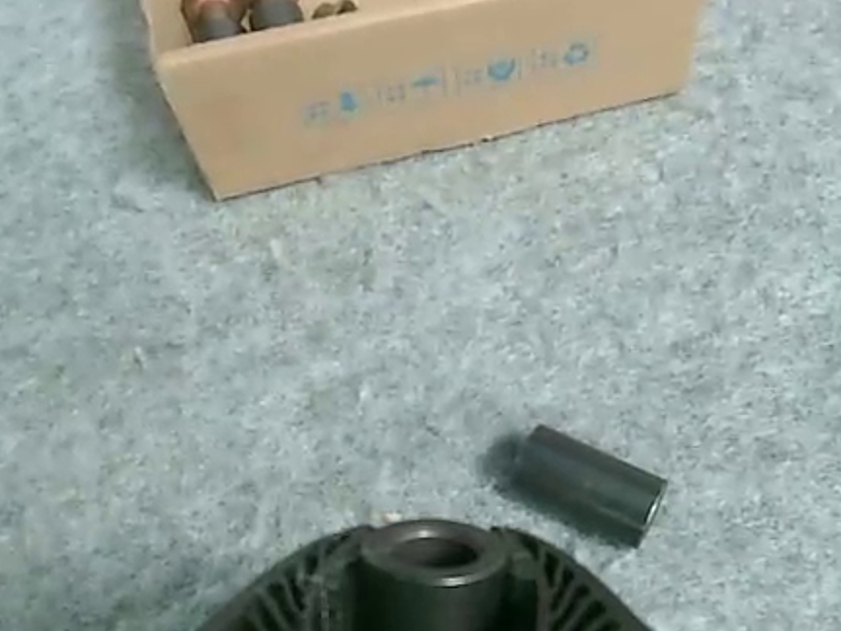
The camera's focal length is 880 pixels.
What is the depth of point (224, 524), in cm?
21.3
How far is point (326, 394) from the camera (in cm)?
23.0
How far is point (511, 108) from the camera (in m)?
0.263
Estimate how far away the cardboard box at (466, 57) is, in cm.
25.0
